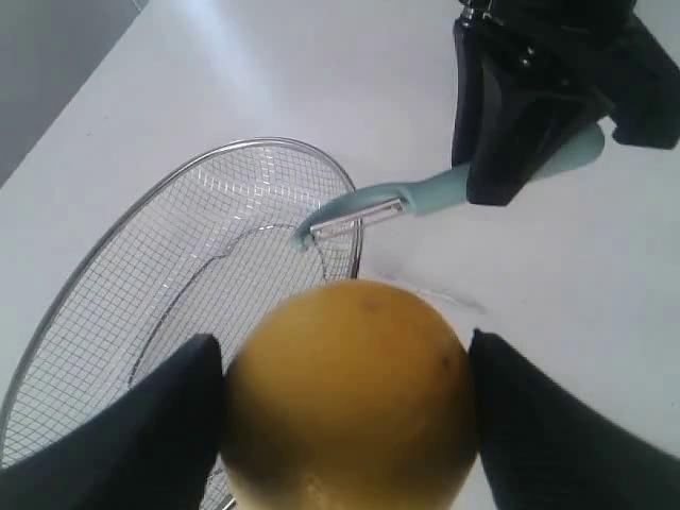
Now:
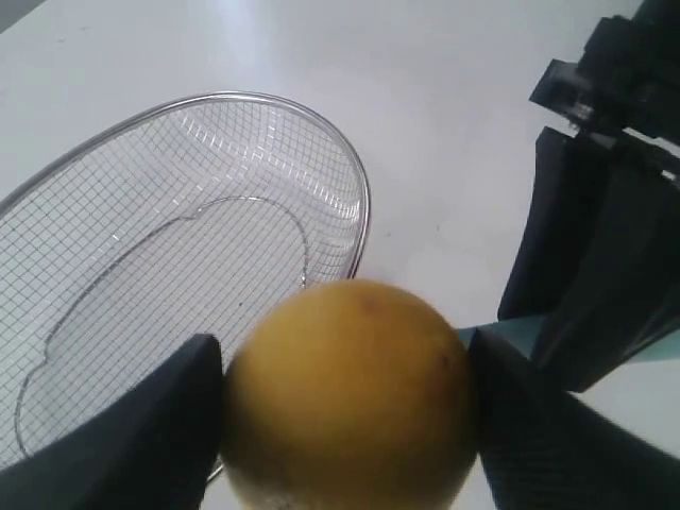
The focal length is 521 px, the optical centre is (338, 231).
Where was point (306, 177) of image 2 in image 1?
[309, 198]
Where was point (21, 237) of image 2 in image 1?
[91, 302]
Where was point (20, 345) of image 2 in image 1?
[109, 390]
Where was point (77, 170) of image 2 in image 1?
[123, 238]
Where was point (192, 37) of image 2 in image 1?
[194, 104]
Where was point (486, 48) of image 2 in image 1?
[445, 46]
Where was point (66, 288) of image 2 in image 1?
[135, 336]
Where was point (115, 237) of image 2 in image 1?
[165, 286]
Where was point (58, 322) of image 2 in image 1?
[135, 365]
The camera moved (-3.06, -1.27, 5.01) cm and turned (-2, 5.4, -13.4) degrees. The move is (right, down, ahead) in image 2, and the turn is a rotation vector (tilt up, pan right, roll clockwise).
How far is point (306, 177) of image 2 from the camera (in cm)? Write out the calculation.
Same point in image 1: (309, 198)
Lens distortion: small
With the camera's turn undone = (309, 198) rotated by (2, -5.4, 13.4) degrees = (270, 168)
Disparity in x = 270 - 306 = -36 px
Pixels from centre = 270 - 338 = -68 px
Depth = (focal length · move right - pixels from centre · move ahead) / disparity = (521 · (-3.06) - (-68) · 5.01) / (-36) = (-1594.26 - (-340.68)) / (-36) = -1253.58 / (-36) = 34.8 cm
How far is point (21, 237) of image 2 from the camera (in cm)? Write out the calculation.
Same point in image 1: (91, 302)
Lens distortion: small
With the camera's turn undone = (91, 302) rotated by (2, -5.4, 13.4) degrees = (21, 219)
Disparity in y = 219 - 237 = -18 px
Pixels from centre = 219 - 231 = -12 px
Depth = (focal length · move down - pixels from centre · move ahead) / disparity = (521 · (-1.27) - (-12) · 5.01) / (-18) = (-661.67 - (-60.12)) / (-18) = -601.55 / (-18) = 33.4 cm
